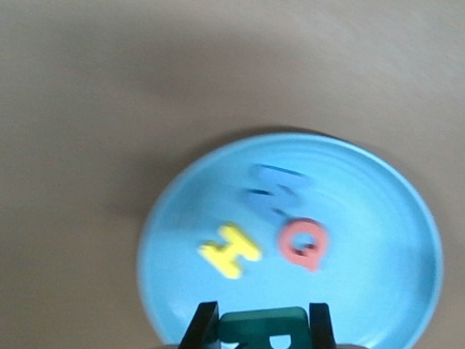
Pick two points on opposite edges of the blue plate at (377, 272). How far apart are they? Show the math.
Real size ≈ 19.3 cm
Edge pixels: (144, 227), (441, 262)
Size in the image = √((441 − 144)² + (262 − 227)²) = 299 px
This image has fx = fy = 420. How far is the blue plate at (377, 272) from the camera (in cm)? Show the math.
Distance from the camera = focal length × real size / size in the image = 420 × 19.3 / 299 = 27.1 cm
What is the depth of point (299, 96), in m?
0.264
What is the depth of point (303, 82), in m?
0.261
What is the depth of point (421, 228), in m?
0.270
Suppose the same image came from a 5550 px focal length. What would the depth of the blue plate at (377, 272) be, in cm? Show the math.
Distance from the camera = focal length × real size / size in the image = 5550 × 19.3 / 299 = 358.2 cm
